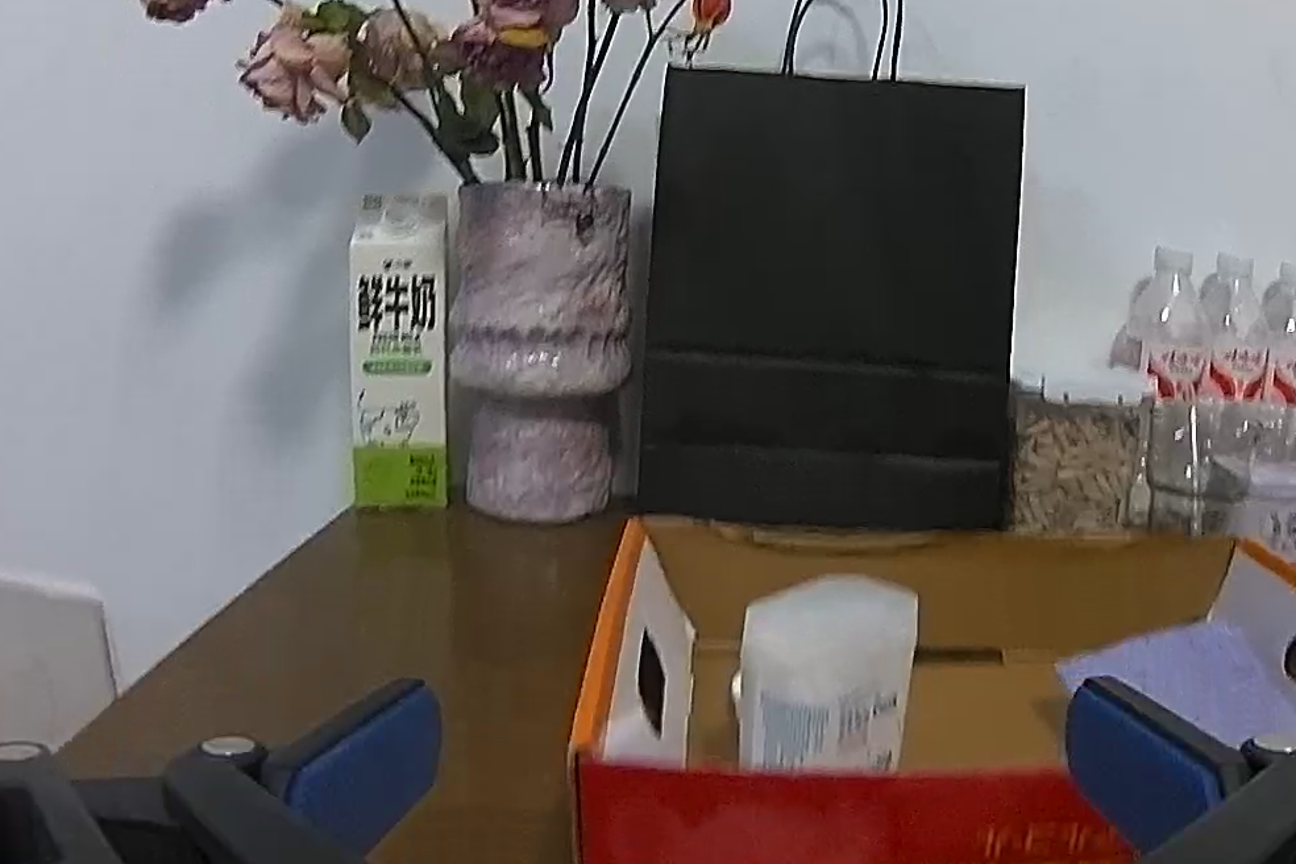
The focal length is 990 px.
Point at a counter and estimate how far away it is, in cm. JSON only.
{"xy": [448, 617], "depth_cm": 52.4}
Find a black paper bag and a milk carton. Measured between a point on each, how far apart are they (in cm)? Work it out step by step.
Black paper bag: pixel (830, 300), depth ≈ 66.6 cm
Milk carton: pixel (398, 353), depth ≈ 68.3 cm
Gap in the image plane ≈ 31.2 cm
Depth gap = 68.3 - 66.6 = 1.7 cm
Straight-line distance = √(gap in the image plane² + depth gap²) = √(31.2² + 1.7²) = 31.2 cm
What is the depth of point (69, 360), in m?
0.782
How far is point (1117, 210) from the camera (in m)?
0.756
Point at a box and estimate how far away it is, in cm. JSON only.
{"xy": [856, 840], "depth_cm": 26.4}
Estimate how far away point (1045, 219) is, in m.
0.759
